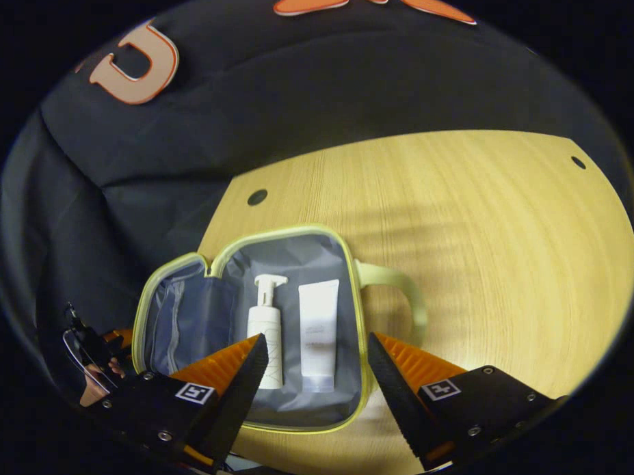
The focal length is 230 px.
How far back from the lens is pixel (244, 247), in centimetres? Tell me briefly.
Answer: 31.3 cm or so.
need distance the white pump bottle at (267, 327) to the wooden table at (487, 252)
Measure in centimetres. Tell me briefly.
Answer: Just about 31.3 cm.
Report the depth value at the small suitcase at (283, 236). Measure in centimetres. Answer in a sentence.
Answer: It's 29.5 cm away.
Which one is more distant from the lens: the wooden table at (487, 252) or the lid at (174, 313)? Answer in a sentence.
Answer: That would be the lid.
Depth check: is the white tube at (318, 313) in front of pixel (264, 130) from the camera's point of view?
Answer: Yep
